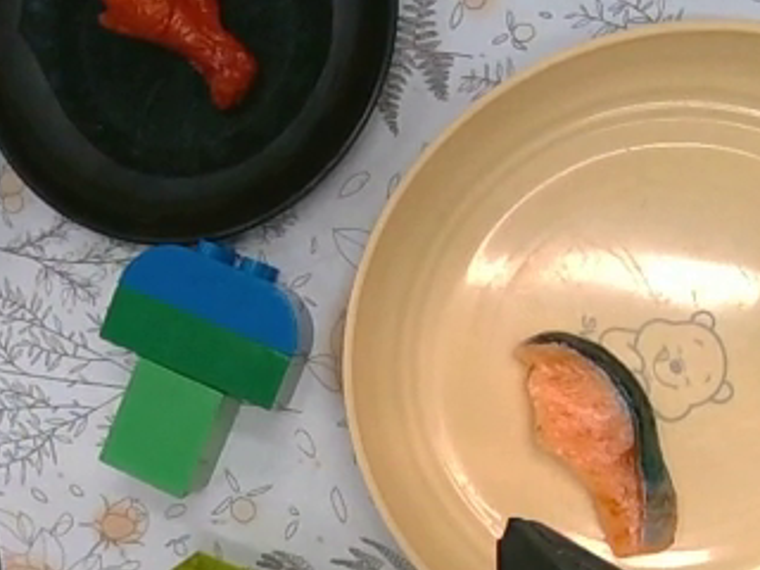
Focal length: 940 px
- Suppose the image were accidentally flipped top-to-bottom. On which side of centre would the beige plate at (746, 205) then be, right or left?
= right
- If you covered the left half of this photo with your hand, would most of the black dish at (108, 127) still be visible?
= no
